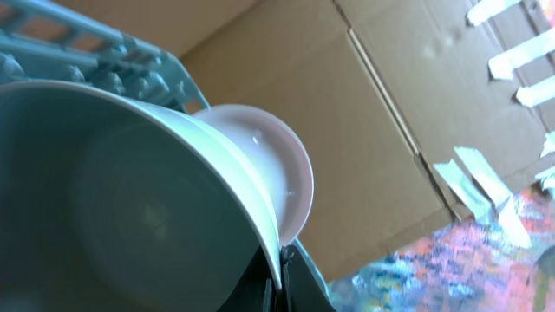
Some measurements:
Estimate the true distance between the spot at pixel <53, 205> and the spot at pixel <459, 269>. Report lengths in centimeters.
95.6 cm
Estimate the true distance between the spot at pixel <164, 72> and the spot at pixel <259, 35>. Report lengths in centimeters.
38.7 cm
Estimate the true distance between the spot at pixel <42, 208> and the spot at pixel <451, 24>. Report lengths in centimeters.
88.2 cm
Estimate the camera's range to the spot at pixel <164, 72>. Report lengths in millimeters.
452 mm
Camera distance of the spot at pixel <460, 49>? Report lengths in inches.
28.3 in
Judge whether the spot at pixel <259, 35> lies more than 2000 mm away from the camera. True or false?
False
